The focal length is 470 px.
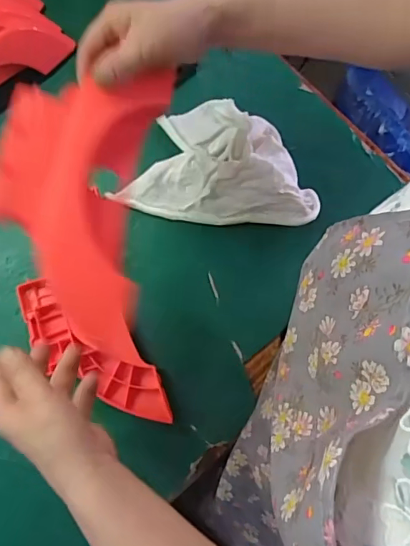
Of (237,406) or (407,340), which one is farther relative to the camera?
(237,406)

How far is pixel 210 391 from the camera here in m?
0.493

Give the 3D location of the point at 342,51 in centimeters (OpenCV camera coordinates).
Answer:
(10.9, -17.7, 38.8)

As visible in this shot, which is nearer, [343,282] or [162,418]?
[343,282]

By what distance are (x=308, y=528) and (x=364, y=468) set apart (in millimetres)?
36

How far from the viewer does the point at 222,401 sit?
19.32 inches

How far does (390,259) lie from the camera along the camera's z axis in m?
0.258

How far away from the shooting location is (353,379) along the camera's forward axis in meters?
0.253

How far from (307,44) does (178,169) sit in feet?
0.623

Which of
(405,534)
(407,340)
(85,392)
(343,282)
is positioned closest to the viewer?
(405,534)

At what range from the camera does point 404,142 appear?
0.636 metres

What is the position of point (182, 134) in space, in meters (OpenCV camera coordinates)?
(-0.027, -0.157, 0.534)

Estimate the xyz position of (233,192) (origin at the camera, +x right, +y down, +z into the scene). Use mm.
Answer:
(28, -84, 501)

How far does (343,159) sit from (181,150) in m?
0.184

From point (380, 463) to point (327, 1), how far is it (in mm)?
325

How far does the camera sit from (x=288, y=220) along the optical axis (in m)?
0.506

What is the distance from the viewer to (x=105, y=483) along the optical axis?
283mm

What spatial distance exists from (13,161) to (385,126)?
497 mm

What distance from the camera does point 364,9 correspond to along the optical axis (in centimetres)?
36.2

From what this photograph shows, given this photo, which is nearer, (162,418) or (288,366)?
(288,366)

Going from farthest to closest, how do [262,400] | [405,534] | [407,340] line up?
1. [262,400]
2. [407,340]
3. [405,534]

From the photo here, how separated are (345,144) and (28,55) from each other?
373mm

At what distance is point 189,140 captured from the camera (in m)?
0.532
